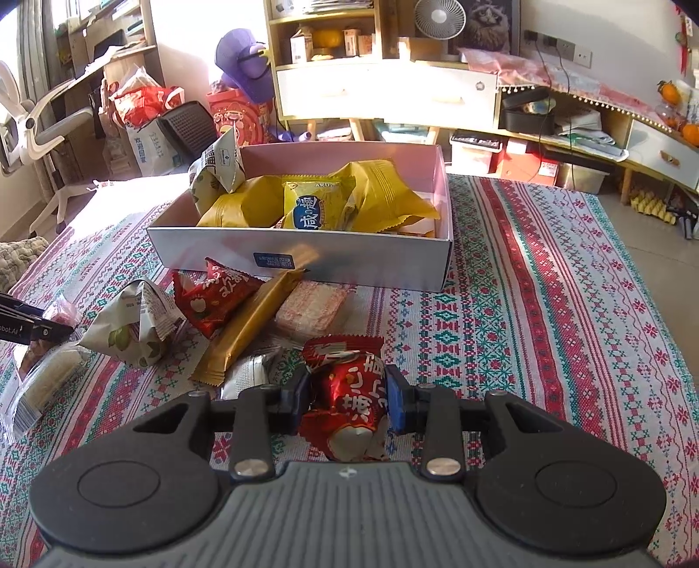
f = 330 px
Depth estimate for the shiny red snack packet at <345, 393>, please.
Maybe 115 mm.

What distance separates the pale wafer pack at <313, 308> from the camera?
I'd say 189 mm.

Which is at less depth: the surface at <351, 71> or the white pyramid-shaped bag at <131, 328>?
Going with the white pyramid-shaped bag at <131, 328>.

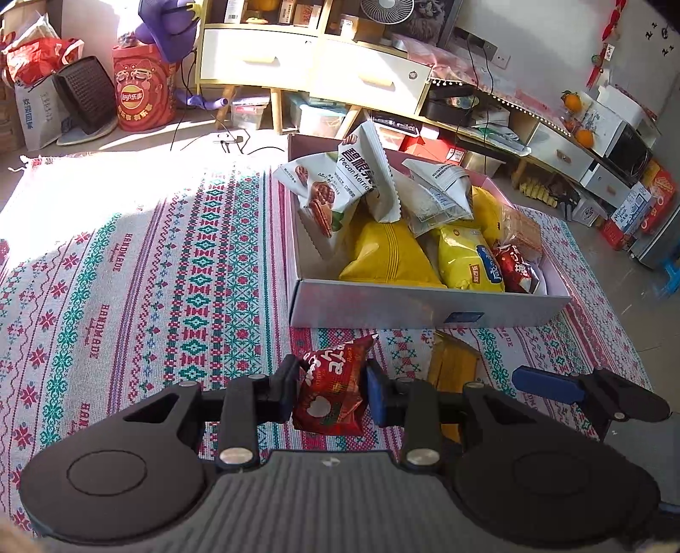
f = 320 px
Depth estimate for the white box at <425, 306>, please.
Maybe 192 mm.

What distance separates the red snack packet at <334, 389> from the camera?
I'd say 122 mm.

Which is at less depth: the surface at <441, 183> or the patterned cloth at <149, 277>?
Going with the patterned cloth at <149, 277>.

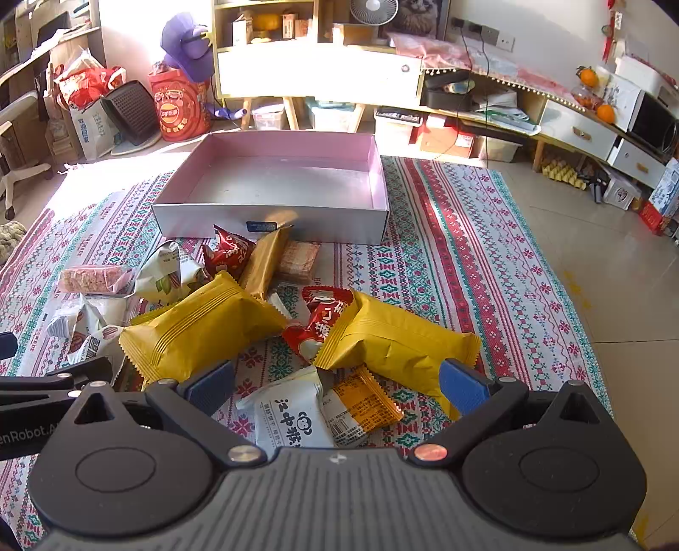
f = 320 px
Depth estimate for the shallow pink box at <272, 221>, please.
Maybe 293 mm.

What distance separates the white monkey-print packet at <293, 416> from the camera?
I'd say 177 mm.

Which is at less depth: the surface at <149, 396> or the surface at <494, 125>?
Going with the surface at <149, 396>.

